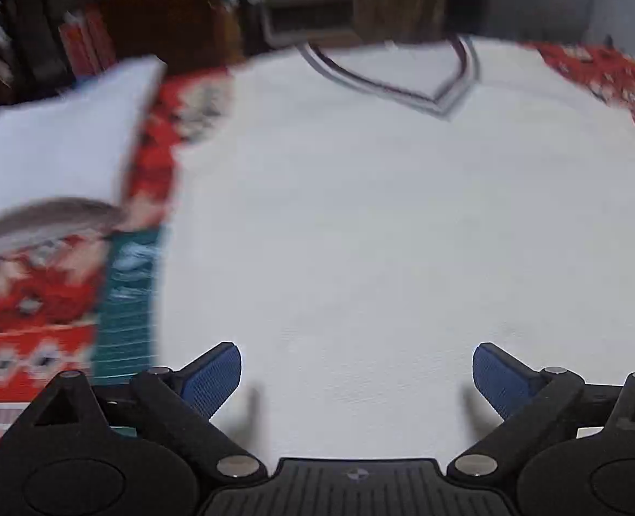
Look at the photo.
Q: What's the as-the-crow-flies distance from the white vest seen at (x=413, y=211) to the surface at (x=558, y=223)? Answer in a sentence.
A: From the white vest seen at (x=413, y=211) to the surface at (x=558, y=223) it is 4 inches.
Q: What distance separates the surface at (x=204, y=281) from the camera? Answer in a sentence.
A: The depth of the surface at (x=204, y=281) is 9 inches.
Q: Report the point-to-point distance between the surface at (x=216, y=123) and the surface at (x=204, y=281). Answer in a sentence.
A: Going straight from the surface at (x=216, y=123) to the surface at (x=204, y=281) covers 8 inches.
